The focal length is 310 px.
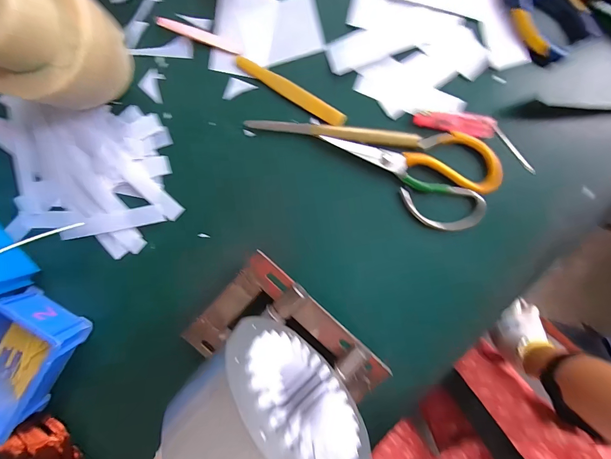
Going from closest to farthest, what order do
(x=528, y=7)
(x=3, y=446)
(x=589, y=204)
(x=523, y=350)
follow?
(x=528, y=7)
(x=589, y=204)
(x=3, y=446)
(x=523, y=350)

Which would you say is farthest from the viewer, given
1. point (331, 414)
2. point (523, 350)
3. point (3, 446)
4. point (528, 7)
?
point (523, 350)

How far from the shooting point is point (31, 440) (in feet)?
1.290

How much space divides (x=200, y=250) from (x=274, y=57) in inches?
9.06

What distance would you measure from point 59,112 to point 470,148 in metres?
0.451

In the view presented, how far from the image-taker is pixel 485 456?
0.394 meters

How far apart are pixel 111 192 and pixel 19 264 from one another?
0.420 ft

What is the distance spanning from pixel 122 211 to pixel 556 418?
61.4cm

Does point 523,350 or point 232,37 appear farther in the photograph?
point 523,350

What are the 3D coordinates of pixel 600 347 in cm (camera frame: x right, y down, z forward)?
(71.9, 28.8, 74.3)

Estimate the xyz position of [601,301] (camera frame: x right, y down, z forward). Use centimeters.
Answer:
(124.3, 30.3, 127.6)

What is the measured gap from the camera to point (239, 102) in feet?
1.106

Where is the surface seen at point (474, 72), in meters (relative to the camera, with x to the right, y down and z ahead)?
(0.175, -0.163, 0.314)

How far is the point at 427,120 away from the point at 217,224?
0.843 ft

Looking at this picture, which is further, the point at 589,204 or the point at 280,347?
the point at 589,204

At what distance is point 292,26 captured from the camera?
32.2cm

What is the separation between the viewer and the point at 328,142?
333 millimetres

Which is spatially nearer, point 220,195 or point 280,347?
point 280,347

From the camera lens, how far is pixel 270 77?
326mm

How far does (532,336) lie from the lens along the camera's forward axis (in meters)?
0.511

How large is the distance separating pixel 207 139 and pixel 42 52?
0.475ft

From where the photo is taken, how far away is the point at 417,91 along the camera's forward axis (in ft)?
1.055

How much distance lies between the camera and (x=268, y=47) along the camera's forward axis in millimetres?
327
